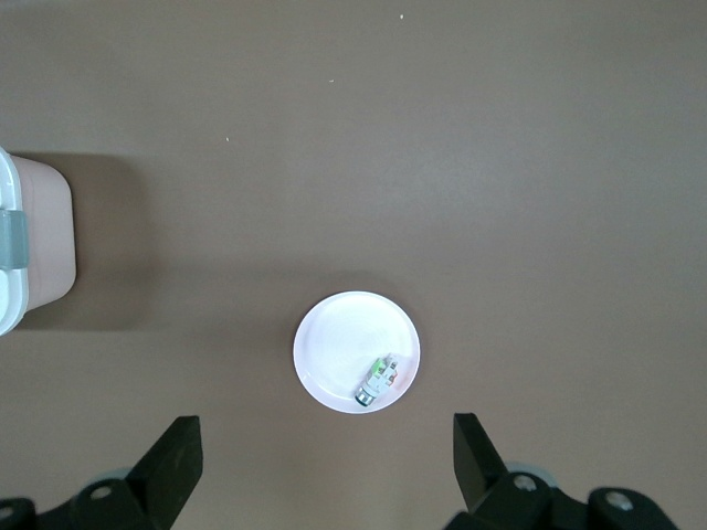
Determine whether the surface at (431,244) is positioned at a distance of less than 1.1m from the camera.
yes
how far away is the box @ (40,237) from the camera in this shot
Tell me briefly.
Approximately 0.520m.
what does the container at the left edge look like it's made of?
plastic, by the look of it
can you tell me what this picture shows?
a white plate with a small clear and green item on it sits on a plain grey-brown surface, with part of a pale lidded container at the left and two black gripper fingers at the bottom.
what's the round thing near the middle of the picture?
it's a small white plate.
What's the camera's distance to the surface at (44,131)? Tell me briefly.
0.598m.
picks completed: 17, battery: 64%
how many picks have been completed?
17 picks have been completed.
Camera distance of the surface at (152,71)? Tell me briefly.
Maybe 0.587m.
